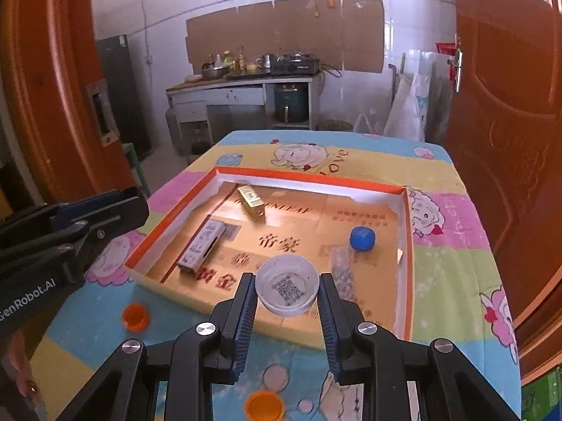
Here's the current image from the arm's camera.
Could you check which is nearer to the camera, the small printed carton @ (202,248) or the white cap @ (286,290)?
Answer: The white cap
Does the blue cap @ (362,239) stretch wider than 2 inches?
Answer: Nope
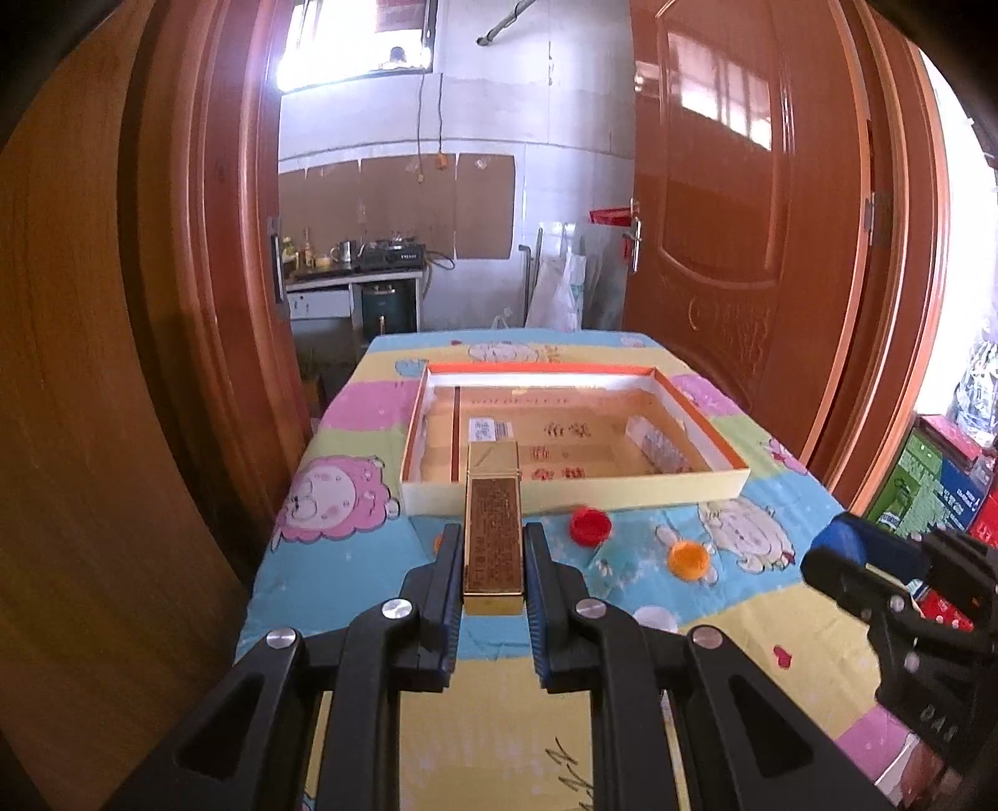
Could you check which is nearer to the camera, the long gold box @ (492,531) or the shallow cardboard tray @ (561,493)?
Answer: The long gold box
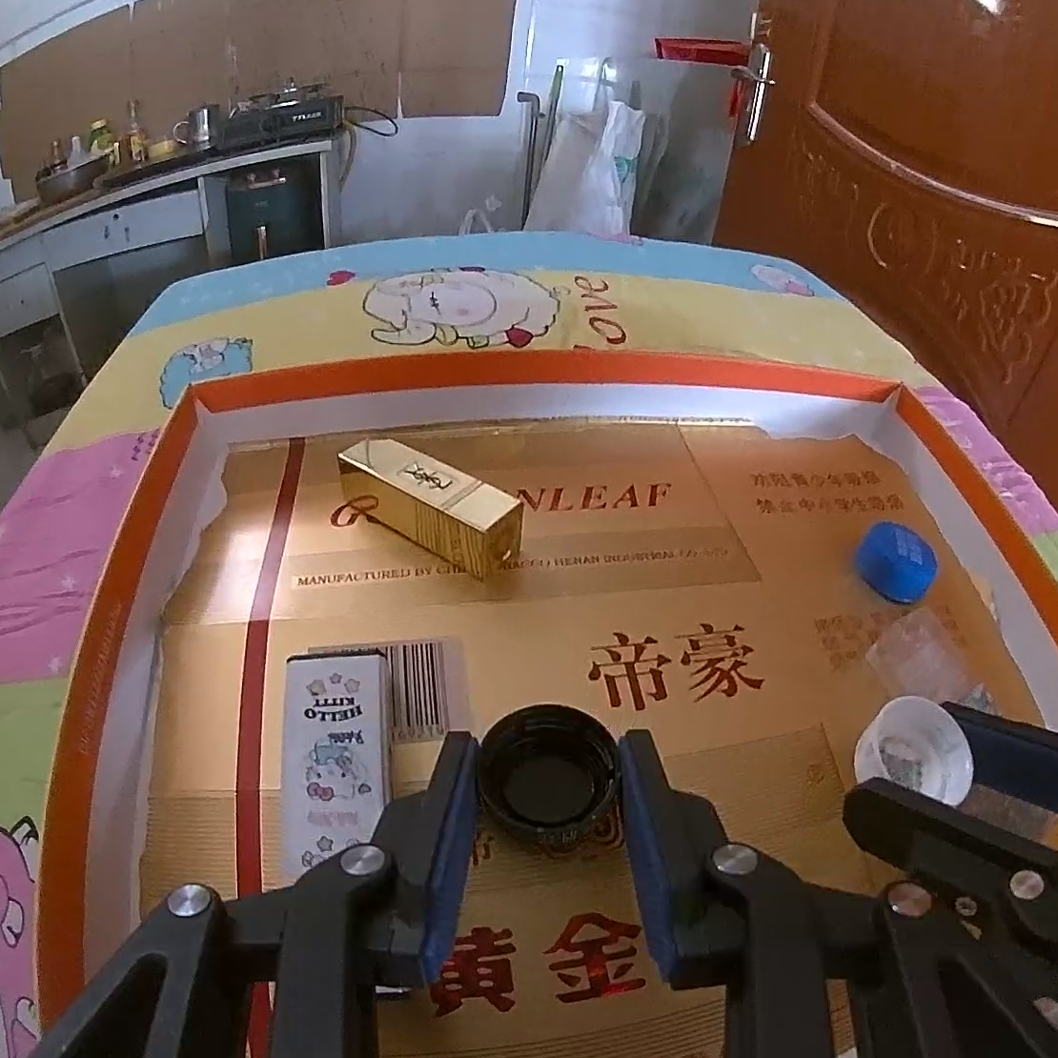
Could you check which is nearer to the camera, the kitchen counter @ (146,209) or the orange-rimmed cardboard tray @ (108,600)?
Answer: The orange-rimmed cardboard tray
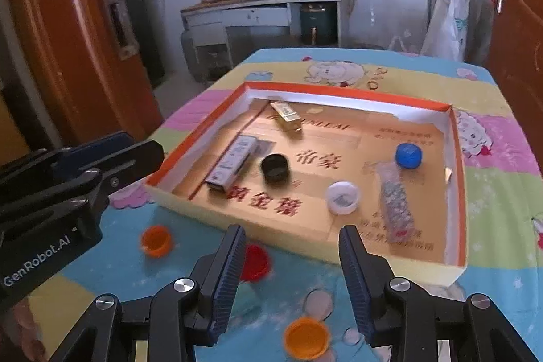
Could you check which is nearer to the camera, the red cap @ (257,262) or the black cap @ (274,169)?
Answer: The red cap
